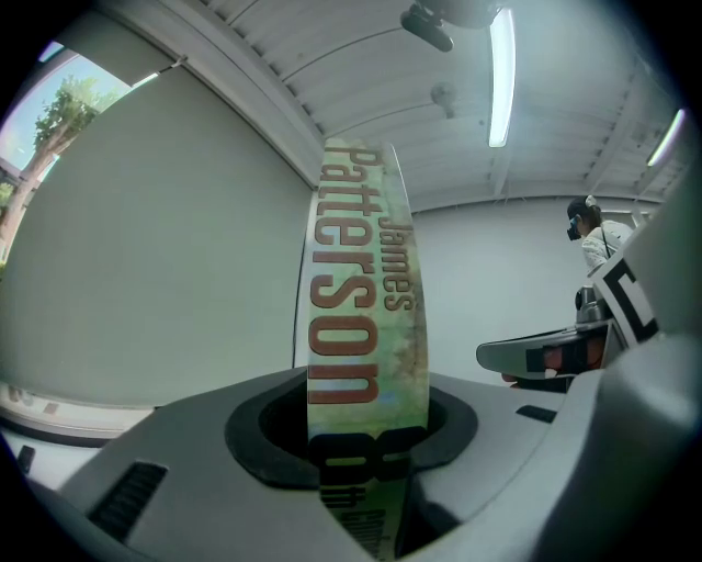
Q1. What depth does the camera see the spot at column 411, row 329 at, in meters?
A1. about 0.069 meters

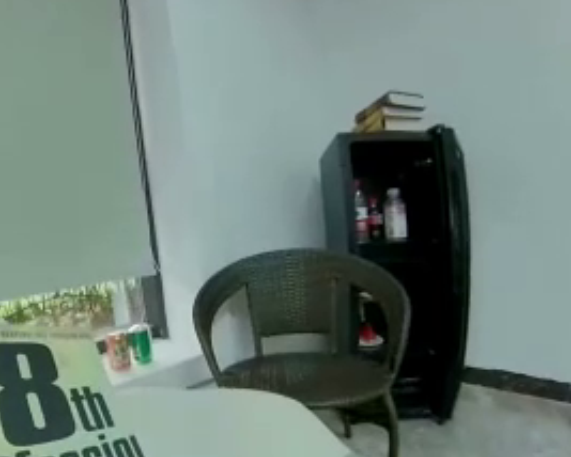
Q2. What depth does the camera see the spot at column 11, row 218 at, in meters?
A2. about 0.719 meters

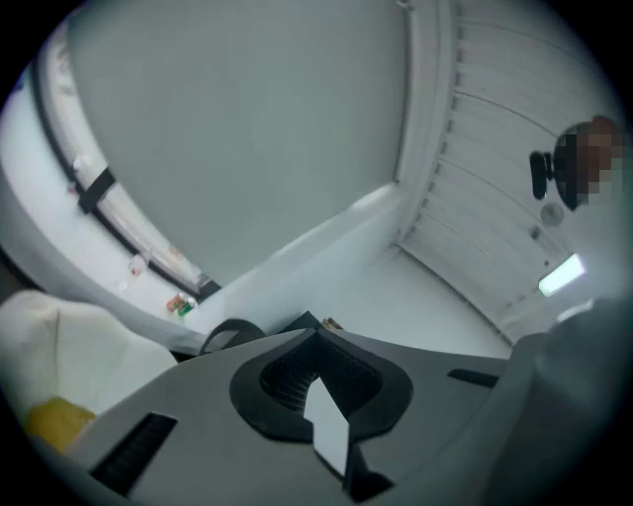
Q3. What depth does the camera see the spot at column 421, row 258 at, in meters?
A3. about 1.944 meters

